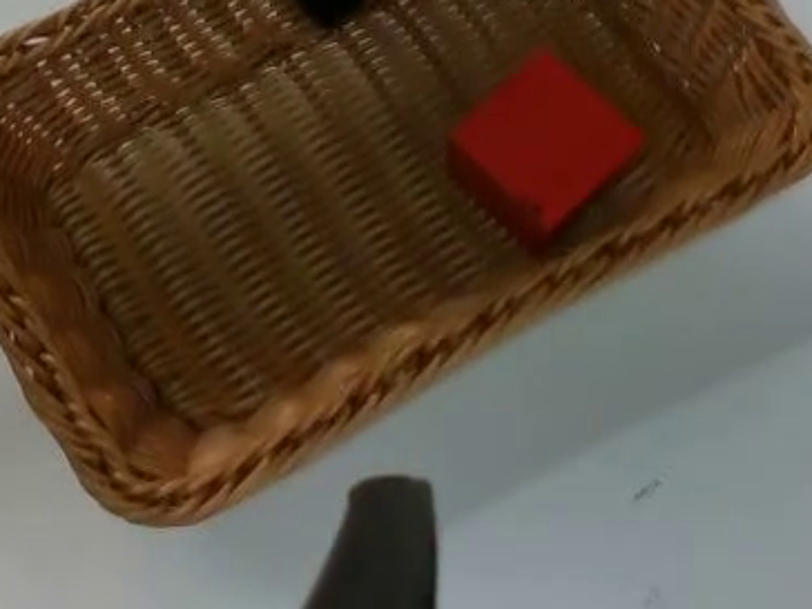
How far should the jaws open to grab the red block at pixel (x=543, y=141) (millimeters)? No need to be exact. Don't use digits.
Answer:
Fifty-nine millimetres.
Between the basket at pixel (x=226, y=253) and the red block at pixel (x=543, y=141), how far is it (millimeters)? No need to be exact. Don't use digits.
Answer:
One hundred twenty-nine millimetres.
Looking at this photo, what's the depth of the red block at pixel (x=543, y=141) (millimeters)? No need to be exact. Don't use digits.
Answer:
Four hundred seventy-eight millimetres.
